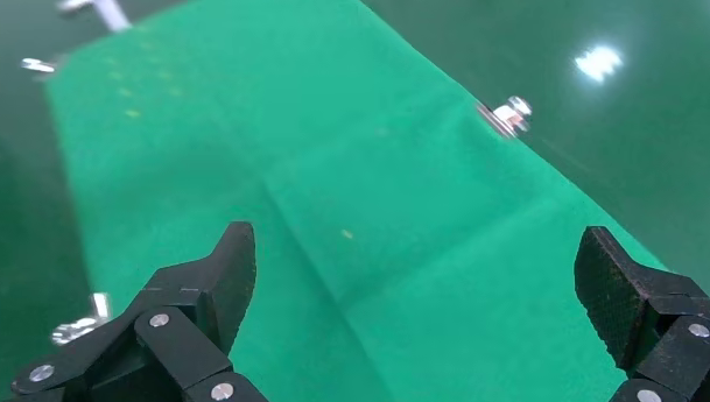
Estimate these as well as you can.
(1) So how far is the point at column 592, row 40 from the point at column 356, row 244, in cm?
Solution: ~44.8 cm
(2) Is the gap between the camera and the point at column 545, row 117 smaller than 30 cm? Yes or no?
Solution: no
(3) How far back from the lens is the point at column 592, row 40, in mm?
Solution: ~707 mm
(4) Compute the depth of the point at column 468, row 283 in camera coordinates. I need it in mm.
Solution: ~557 mm
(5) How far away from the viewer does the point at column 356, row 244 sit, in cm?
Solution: ~62.2 cm
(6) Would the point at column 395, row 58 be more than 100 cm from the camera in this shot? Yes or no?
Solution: no
